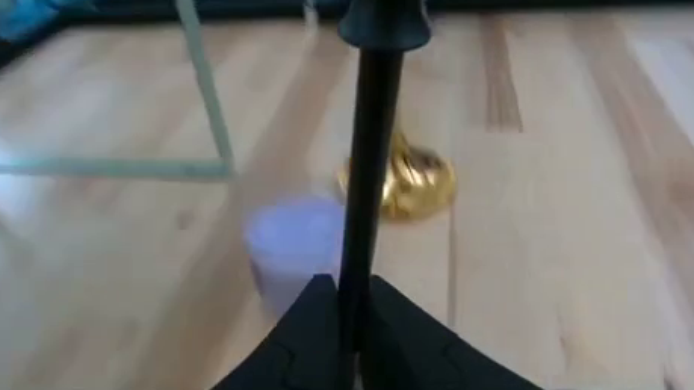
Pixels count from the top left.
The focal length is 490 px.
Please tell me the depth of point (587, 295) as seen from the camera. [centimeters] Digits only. 22.7
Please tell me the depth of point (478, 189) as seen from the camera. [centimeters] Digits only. 29.3
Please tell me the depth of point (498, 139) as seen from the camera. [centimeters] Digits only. 33.3
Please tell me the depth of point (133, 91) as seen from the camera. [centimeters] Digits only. 44.4
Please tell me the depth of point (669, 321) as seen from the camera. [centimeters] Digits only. 21.3
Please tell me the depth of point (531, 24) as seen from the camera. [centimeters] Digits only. 48.5
